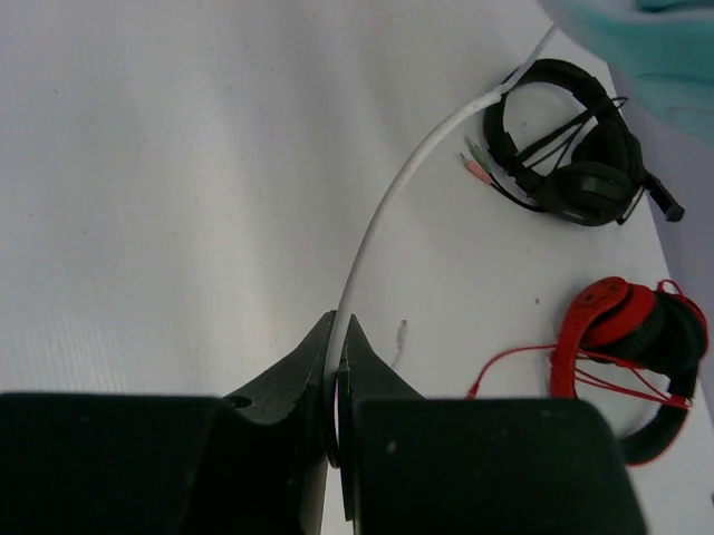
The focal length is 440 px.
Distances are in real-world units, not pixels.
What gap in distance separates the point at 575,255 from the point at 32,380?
0.530 meters

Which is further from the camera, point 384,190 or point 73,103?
point 384,190

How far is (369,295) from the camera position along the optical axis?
1.341ft

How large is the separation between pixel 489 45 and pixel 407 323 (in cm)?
34.8

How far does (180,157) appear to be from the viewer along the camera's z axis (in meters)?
0.371

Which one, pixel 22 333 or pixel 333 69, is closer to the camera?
pixel 22 333

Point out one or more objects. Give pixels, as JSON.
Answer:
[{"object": "cable", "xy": [385, 212]}, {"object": "black headset", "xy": [568, 156]}]

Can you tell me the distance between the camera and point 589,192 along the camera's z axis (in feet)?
1.423

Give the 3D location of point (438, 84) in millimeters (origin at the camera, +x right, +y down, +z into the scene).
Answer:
(89, -208, 476)

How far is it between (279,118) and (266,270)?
14.5cm

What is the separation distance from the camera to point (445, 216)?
0.451 metres

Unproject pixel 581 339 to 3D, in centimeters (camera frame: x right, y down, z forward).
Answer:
(22.5, 6.5, 43.5)

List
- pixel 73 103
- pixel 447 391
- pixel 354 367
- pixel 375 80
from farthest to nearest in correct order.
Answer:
1. pixel 375 80
2. pixel 447 391
3. pixel 73 103
4. pixel 354 367

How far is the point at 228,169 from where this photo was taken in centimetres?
38.3

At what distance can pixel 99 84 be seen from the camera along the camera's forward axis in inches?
14.10

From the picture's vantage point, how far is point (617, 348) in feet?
1.355

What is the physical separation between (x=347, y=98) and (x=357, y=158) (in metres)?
0.064

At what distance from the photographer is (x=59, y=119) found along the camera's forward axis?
0.344 metres
